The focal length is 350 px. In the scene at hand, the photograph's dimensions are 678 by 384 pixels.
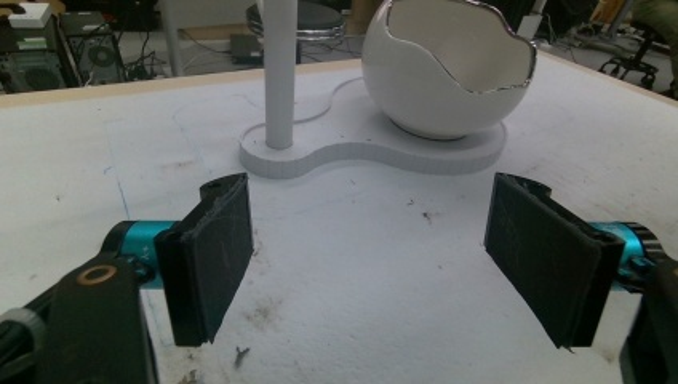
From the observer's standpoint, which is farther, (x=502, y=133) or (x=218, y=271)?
(x=502, y=133)

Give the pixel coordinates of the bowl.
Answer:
[448, 72]

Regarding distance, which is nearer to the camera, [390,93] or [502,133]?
[390,93]

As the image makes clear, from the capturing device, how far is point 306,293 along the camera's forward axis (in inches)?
7.14

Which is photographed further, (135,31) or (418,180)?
(135,31)

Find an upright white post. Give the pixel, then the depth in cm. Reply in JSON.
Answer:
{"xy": [279, 72], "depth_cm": 22.5}

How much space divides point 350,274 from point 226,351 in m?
0.074

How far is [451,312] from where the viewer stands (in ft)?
0.600

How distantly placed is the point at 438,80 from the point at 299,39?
2.913ft

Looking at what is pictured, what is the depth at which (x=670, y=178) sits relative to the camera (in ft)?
1.067

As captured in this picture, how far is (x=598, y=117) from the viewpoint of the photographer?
421 millimetres

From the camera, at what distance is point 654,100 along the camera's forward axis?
501 mm

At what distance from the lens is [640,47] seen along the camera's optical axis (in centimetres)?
264.5

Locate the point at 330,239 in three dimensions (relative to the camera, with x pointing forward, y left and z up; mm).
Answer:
(213, 6, -29)

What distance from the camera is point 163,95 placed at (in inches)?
13.01

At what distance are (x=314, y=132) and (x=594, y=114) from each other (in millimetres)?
370

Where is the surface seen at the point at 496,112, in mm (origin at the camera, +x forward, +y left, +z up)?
(258, -117, 59)

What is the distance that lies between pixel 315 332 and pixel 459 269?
0.095 m

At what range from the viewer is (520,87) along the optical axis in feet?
0.824
